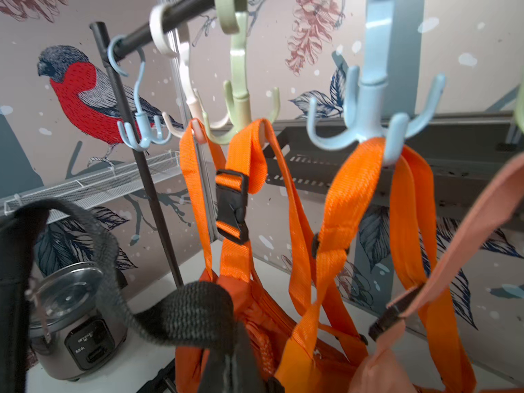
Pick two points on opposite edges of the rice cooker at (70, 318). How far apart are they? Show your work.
Actual span ≈ 23.3 cm
Opposite edges: (51, 274), (93, 371)
Apparent span = √((93 - 51)² + (371 - 274)²) = 106 px
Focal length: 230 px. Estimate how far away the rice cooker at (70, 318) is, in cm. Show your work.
Distance = focal length · actual span / apparent span = 230 · 23.3 / 106 = 50.6 cm
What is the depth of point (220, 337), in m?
0.08
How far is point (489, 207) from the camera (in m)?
0.12
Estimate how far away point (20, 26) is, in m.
0.50
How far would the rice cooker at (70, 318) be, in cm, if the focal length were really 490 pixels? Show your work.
Distance = focal length · actual span / apparent span = 490 · 23.3 / 106 = 107.7 cm
